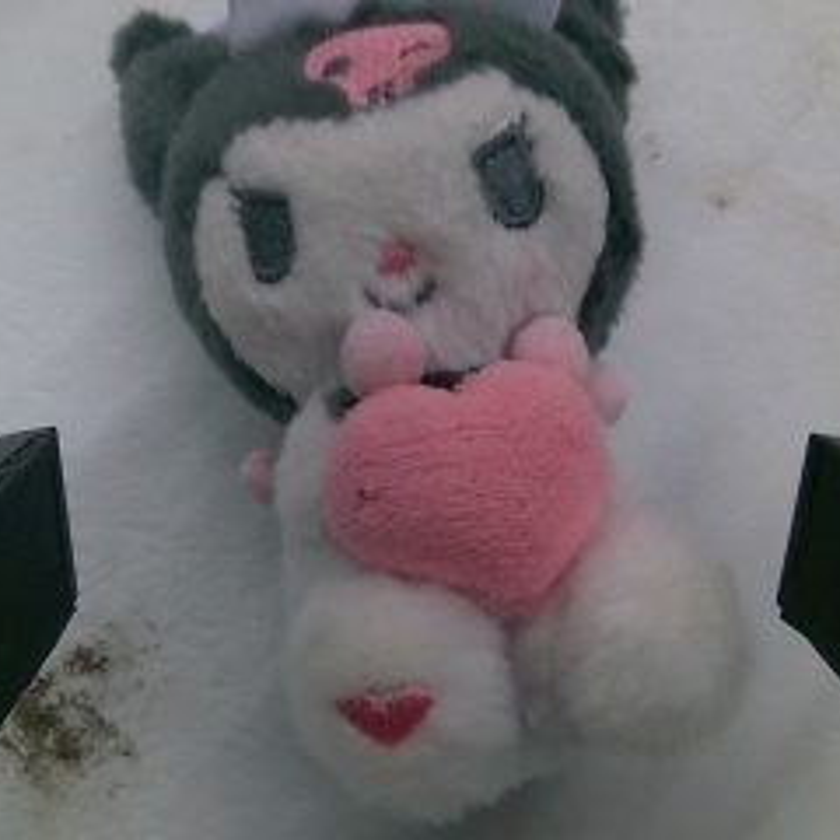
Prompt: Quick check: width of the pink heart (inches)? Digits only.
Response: 1.1

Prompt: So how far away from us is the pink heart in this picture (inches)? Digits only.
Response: 2.9

